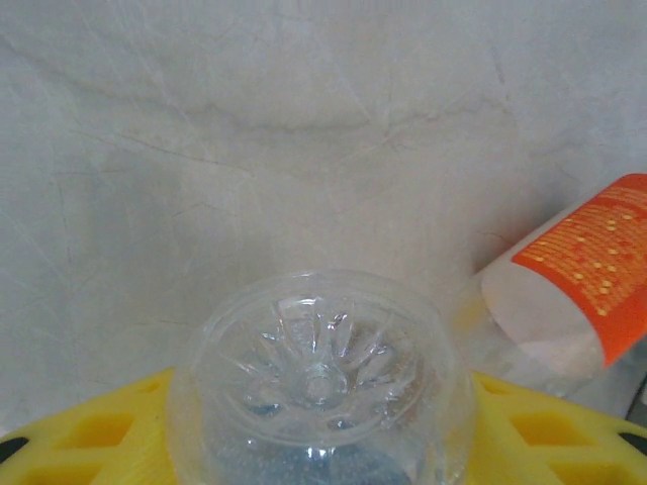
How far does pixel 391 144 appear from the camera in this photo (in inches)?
6.36

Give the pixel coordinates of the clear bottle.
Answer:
[320, 374]

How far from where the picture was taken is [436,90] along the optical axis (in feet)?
0.549

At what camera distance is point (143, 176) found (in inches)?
4.92

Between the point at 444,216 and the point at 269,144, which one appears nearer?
the point at 269,144

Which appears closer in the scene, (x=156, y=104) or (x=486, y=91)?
(x=156, y=104)

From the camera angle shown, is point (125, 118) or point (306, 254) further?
point (306, 254)

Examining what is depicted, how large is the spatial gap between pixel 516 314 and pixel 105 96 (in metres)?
0.168

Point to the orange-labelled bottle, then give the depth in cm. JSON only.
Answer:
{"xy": [581, 283], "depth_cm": 14.4}

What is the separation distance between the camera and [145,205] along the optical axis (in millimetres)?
126

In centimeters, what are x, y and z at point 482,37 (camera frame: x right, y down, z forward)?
(7.3, -9.1, 17.4)

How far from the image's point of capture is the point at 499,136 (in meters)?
0.186

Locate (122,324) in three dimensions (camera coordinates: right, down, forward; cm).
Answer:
(-6.3, 2.6, 12.8)

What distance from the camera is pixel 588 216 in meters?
0.164

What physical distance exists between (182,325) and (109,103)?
0.244ft

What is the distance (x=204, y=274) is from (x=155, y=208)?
27mm

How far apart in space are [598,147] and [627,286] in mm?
109

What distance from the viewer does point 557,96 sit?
198 millimetres

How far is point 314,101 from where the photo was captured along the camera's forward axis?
145mm
